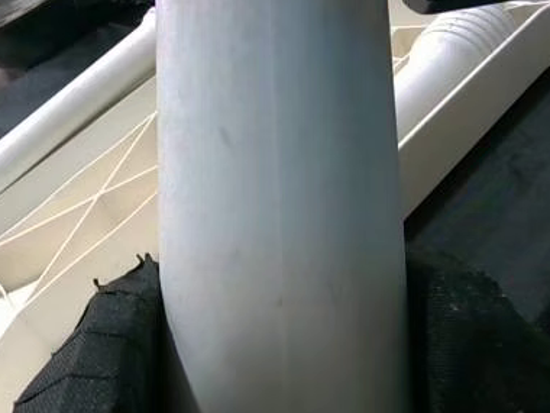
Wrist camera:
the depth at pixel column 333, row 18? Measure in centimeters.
7.7

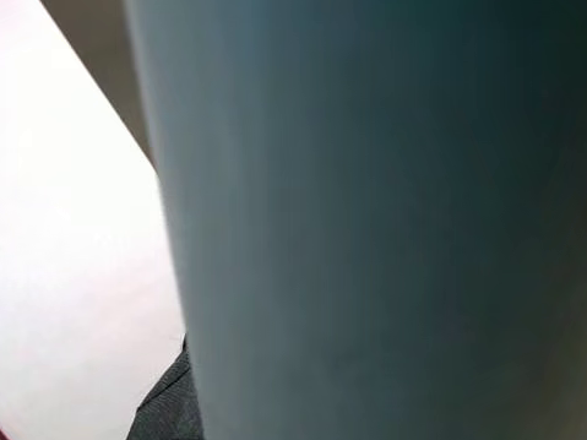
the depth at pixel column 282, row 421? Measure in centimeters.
5.8

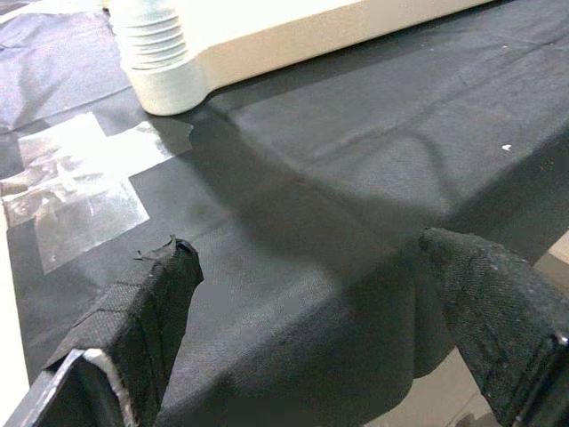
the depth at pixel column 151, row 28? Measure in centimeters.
24.9

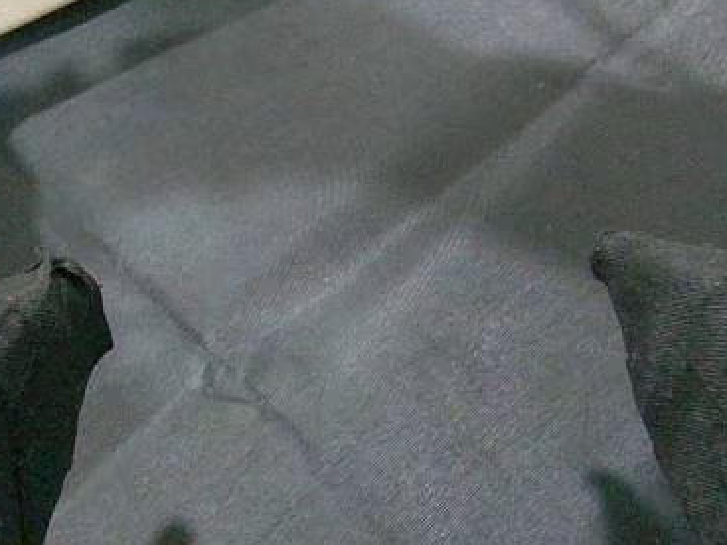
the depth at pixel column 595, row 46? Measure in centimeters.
22.6

